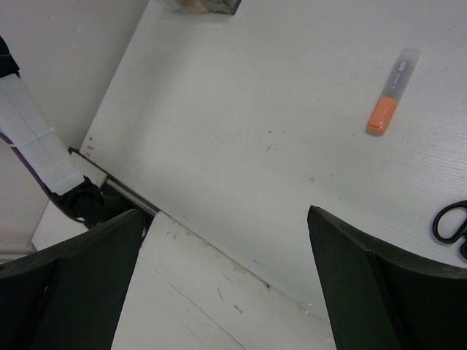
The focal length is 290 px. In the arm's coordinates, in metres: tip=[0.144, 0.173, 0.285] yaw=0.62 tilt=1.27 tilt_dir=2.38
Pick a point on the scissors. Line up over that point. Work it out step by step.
Scissors: pixel (445, 211)
Going straight down, the gripper lands at: (342, 251)
Gap right in the image ~ 0.116 m
Gap up in the image ~ 0.037 m
Image right, in the arm's axes = (cos(yaw), sin(yaw)) = (cos(0.62), sin(0.62)) = (0.814, 0.581)
Image up, in the arm's axes = (-sin(yaw), cos(yaw)) = (-0.581, 0.814)
Move = gap right * image right + gap up * image up = 0.116 * (0.814, 0.581) + 0.037 * (-0.581, 0.814) = (0.073, 0.098) m
New position = tip + move = (0.144, 0.173) + (0.073, 0.098) = (0.217, 0.271) m
Distance to move = sqrt(0.073**2 + 0.098**2) = 0.122 m
Lined up before moving (within 0.02 m)? 0.122 >= 0.02, so no
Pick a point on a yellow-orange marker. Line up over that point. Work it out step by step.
Yellow-orange marker: pixel (401, 73)
Going straight down, the gripper lands at: (342, 251)
Gap right in the image ~ 0.107 m
Gap up in the image ~ 0.219 m
Image right, in the arm's axes = (cos(yaw), sin(yaw)) = (cos(0.62), sin(0.62)) = (0.814, 0.581)
Image up, in the arm's axes = (-sin(yaw), cos(yaw)) = (-0.581, 0.814)
Move = gap right * image right + gap up * image up = 0.107 * (0.814, 0.581) + 0.219 * (-0.581, 0.814) = (-0.040, 0.240) m
New position = tip + move = (0.144, 0.173) + (-0.040, 0.240) = (0.104, 0.413) m
Distance to move = sqrt((-0.040)**2 + 0.240**2) = 0.243 m
Lined up before moving (within 0.02 m)? 0.243 >= 0.02, so no
